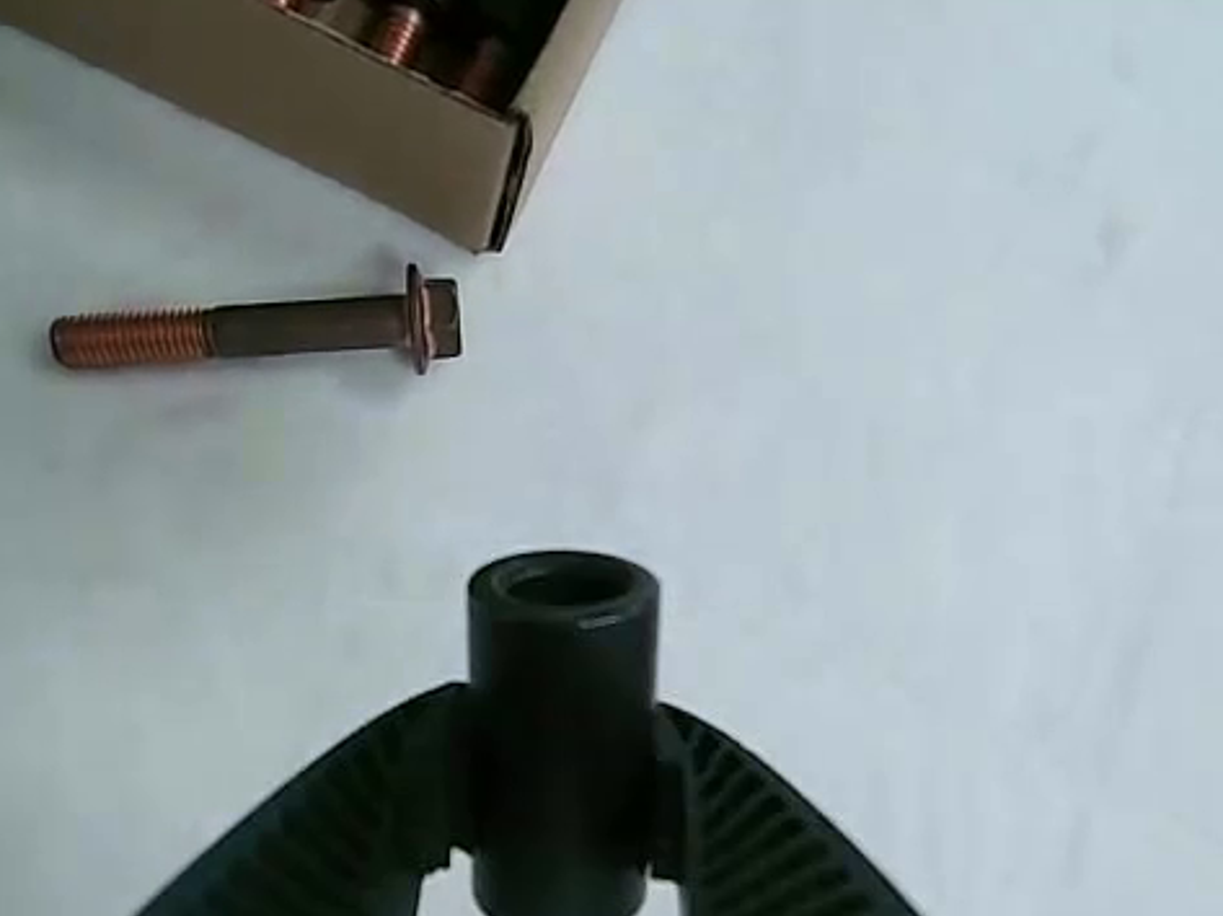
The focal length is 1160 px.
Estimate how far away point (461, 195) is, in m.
0.22
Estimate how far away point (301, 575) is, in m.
0.22
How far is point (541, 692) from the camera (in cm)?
12.2
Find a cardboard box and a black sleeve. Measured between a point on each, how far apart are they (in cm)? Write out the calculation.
Cardboard box: pixel (303, 102), depth ≈ 20.8 cm
Black sleeve: pixel (559, 637), depth ≈ 11.9 cm
Difference in the image plane ≈ 10.2 cm
Depth difference = 20.8 - 11.9 = 8.9 cm
Distance = sqrt(difference in the image plane^2 + depth difference^2) = sqrt(10.2^2 + 8.9^2) = 13.5 cm
